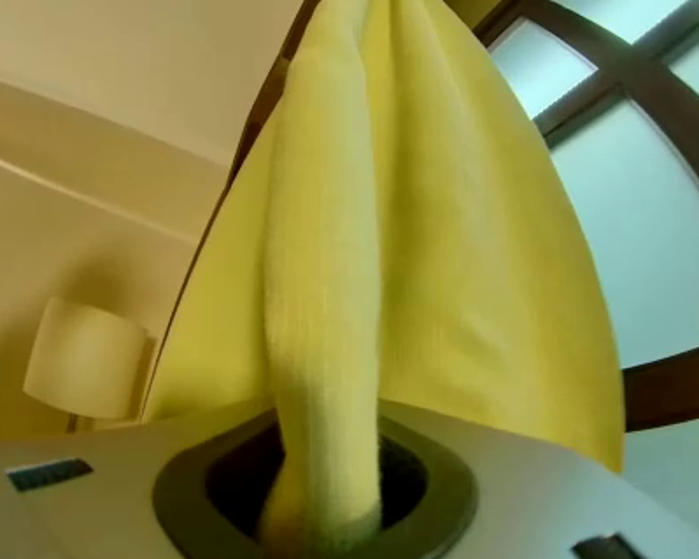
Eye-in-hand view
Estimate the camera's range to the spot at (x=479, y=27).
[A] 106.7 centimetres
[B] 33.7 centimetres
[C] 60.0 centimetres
[B] 33.7 centimetres
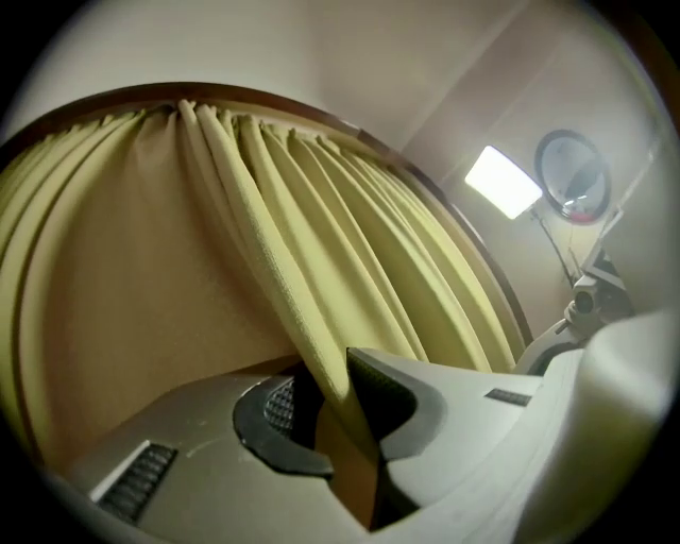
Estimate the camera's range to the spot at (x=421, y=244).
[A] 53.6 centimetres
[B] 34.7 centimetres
[A] 53.6 centimetres
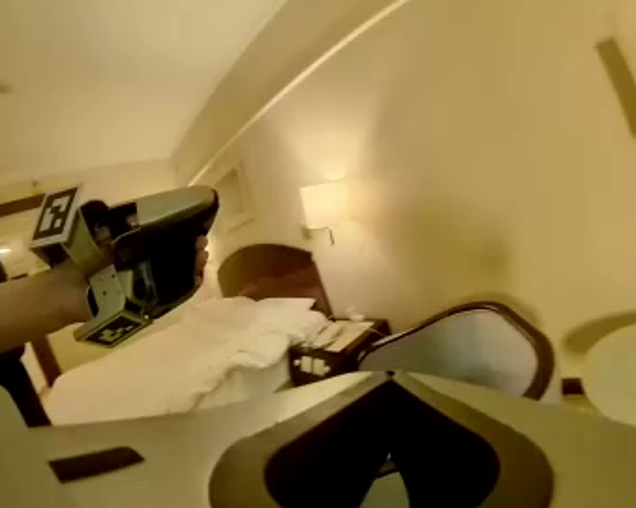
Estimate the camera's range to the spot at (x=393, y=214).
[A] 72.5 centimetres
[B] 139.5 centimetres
[B] 139.5 centimetres
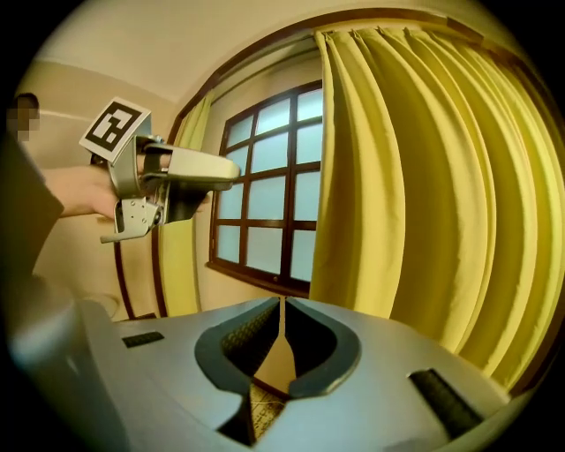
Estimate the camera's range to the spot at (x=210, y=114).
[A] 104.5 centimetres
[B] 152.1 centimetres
[A] 104.5 centimetres
